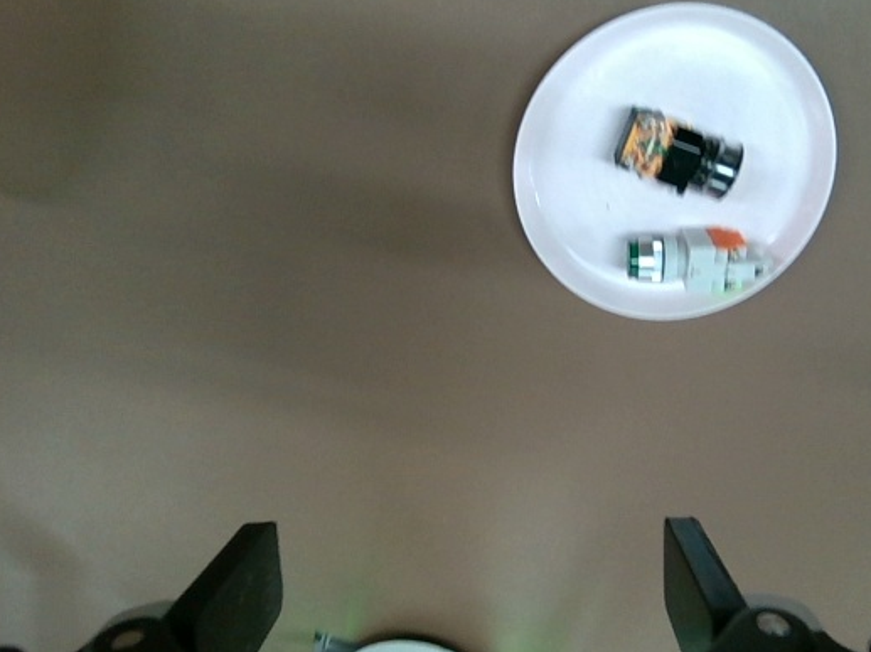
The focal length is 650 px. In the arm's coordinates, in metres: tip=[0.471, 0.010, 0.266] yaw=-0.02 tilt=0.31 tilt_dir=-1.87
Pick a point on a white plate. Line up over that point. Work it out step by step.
White plate: pixel (706, 64)
Spot straight below the gripper: (528, 223)
Gap right in the picture: about 0.098 m
Gap up in the picture: about 0.091 m
Picture right, in the arm's axes = (cos(yaw), sin(yaw)) = (cos(-0.02), sin(-0.02)) = (1.000, -0.020)
Picture up, in the arm's axes = (-sin(yaw), cos(yaw)) = (0.020, 1.000)
Move = gap right * picture right + gap up * picture up = 0.098 * (1.000, -0.020) + 0.091 * (0.020, 1.000) = (0.100, 0.089) m
Goal = tip + move = (0.471, 0.010) + (0.100, 0.089) = (0.571, 0.099) m
Distance to move = sqrt(0.100^2 + 0.089^2) = 0.134 m
Lined up before moving (within 0.02 m)? 0.134 >= 0.02, so no
